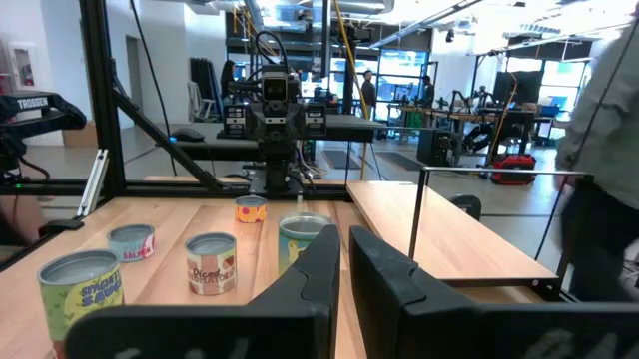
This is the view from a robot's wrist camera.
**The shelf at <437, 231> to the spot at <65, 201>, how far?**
79.8 centimetres

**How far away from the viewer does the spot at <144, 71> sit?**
519.6 centimetres

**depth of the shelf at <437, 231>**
51.8 centimetres

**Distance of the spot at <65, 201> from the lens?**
72.9 centimetres

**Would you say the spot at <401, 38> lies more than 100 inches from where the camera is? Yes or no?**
yes

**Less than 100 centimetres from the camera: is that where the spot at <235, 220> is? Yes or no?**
yes

